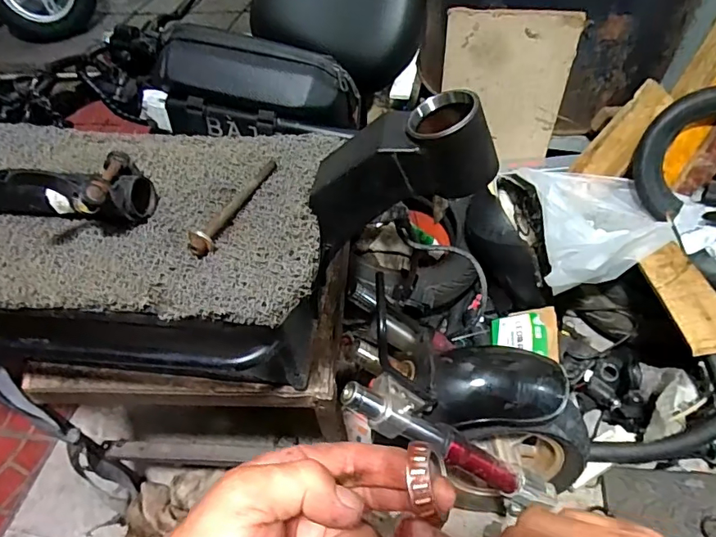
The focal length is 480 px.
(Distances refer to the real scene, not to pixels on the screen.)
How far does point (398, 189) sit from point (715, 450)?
76.2cm

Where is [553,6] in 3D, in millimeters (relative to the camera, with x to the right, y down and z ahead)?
(344, -460, 852)

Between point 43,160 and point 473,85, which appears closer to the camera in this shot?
point 43,160

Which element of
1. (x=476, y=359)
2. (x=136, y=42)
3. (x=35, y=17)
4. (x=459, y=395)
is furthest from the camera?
(x=35, y=17)

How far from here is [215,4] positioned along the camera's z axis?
2.050 meters

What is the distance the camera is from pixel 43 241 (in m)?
0.411

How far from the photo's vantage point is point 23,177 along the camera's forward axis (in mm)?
341

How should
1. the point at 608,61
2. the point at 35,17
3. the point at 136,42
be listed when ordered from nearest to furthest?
the point at 136,42
the point at 608,61
the point at 35,17

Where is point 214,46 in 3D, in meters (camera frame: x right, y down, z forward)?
(-0.205, -0.318, 0.692)

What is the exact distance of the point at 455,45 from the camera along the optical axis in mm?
920

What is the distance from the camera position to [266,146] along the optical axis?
0.468 meters

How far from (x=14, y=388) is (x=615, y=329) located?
3.065ft

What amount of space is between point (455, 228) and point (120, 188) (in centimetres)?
73.9

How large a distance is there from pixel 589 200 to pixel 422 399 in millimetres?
598

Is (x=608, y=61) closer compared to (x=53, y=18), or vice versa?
(x=608, y=61)

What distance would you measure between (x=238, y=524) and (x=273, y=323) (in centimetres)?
15.6

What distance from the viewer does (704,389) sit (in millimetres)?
858

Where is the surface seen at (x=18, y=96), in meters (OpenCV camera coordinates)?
(-0.426, -0.216, 0.607)

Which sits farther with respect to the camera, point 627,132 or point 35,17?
point 35,17

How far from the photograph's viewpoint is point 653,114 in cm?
88.0

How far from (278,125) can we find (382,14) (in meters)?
0.254

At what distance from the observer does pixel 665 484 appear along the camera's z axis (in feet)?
2.463

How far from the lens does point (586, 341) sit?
94.3 centimetres
